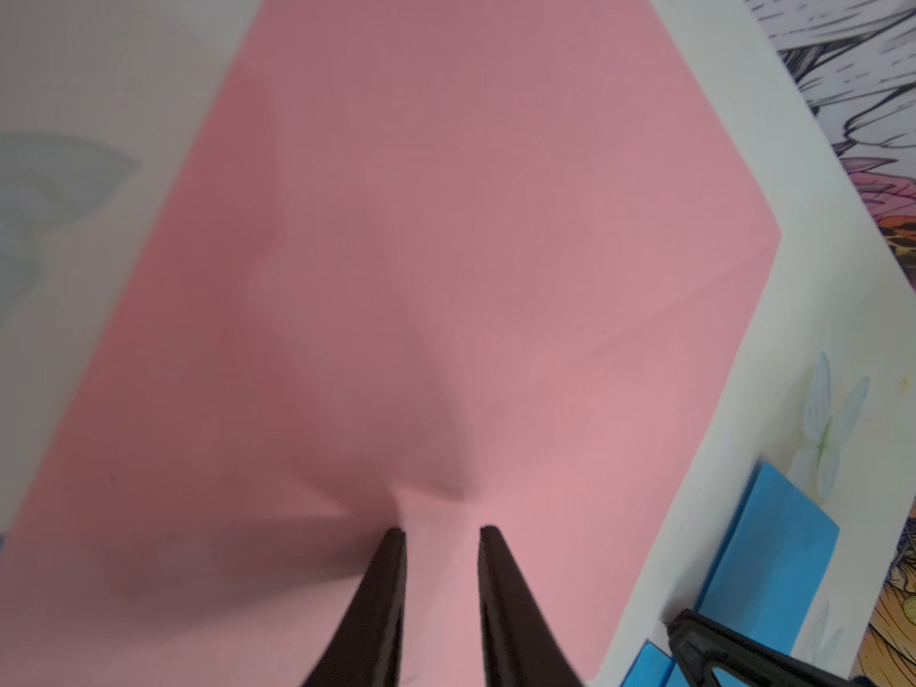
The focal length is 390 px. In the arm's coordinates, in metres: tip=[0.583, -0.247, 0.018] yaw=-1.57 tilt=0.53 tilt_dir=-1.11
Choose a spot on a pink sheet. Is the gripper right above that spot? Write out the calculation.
Pink sheet: pixel (425, 330)
Spot straight below the gripper: (432, 526)
Offset right in the picture ≈ -0.001 m
Offset up in the picture ≈ 0.050 m
Picture right, in the arm's axes = (cos(yaw), sin(yaw)) = (cos(-1.57), sin(-1.57)) = (0.001, -1.000)
Picture up, in the arm's axes = (-sin(yaw), cos(yaw)) = (1.000, 0.001)
Move = offset right × picture right + offset up × picture up = -0.001 × (0.001, -1.000) + 0.050 × (1.000, 0.001) = (0.050, 0.001) m
Goal = tip + move = (0.583, -0.247) + (0.050, 0.001) = (0.633, -0.246) m
Length of the move = √(0.050² + 0.001²) = 0.050 m
Lined up (within 0.02 m)? 0.050 ≥ 0.02, so no
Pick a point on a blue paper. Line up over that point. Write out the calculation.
Blue paper: pixel (773, 561)
Spot straight below the gripper: (432, 526)
Offset right in the picture ≈ 0.234 m
Offset up in the picture ≈ -0.116 m
Picture right, in the arm's axes = (cos(yaw), sin(yaw)) = (cos(-1.57), sin(-1.57)) = (0.001, -1.000)
Picture up, in the arm's axes = (-sin(yaw), cos(yaw)) = (1.000, 0.001)
Move = offset right × picture right + offset up × picture up = 0.234 × (0.001, -1.000) + (-0.116) × (1.000, 0.001) = (-0.116, -0.234) m
Goal = tip + move = (0.583, -0.247) + (-0.116, -0.234) = (0.467, -0.481) m
Length of the move = √((-0.116)² + (-0.234)²) = 0.261 m
Lined up already (within 0.02 m)? 0.261 ≥ 0.02, so no
